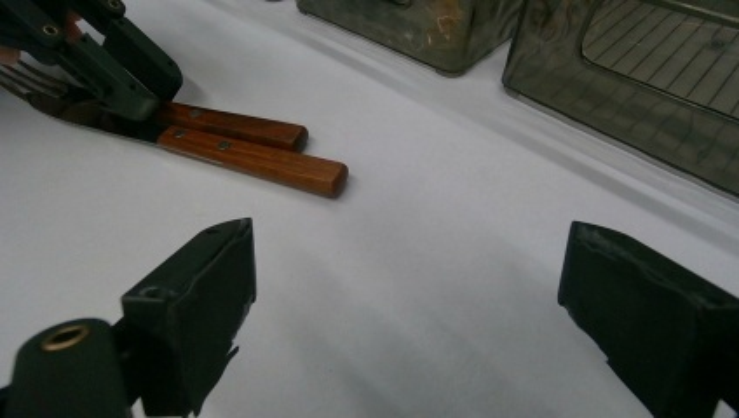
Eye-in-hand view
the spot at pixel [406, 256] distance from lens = 15.0 centimetres
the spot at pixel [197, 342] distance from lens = 6.6 centimetres
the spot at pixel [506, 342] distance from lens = 12.8 centimetres
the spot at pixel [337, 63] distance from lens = 23.8 centimetres
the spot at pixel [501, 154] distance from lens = 18.2 centimetres
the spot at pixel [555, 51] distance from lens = 17.7 centimetres
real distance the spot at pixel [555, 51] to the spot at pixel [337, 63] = 12.5 centimetres
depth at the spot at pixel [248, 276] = 8.7 centimetres
